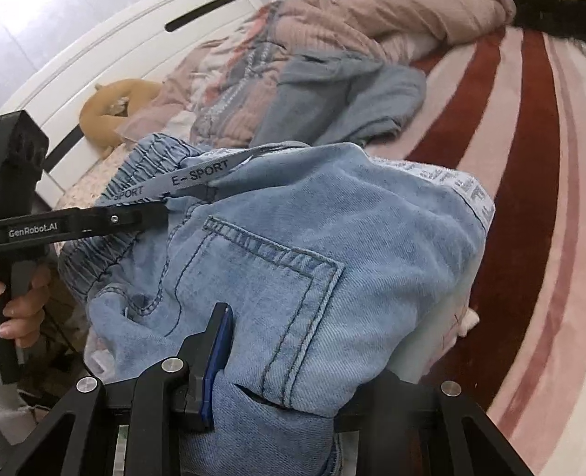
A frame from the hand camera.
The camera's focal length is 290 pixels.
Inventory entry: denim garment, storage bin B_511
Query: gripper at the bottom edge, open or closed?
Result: It's open, with fabric between its fingers.
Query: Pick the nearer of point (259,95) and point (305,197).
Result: Point (305,197).
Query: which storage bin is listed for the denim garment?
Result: The denim garment is listed in bin B_511.
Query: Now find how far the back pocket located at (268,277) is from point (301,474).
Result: Approx. 7.3 cm.
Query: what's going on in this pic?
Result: Two black grippers are at a light blue denim item with a stitched pocket, with more fabric and a brown and pink striped surface behind it.
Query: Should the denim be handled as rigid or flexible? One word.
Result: Flexible
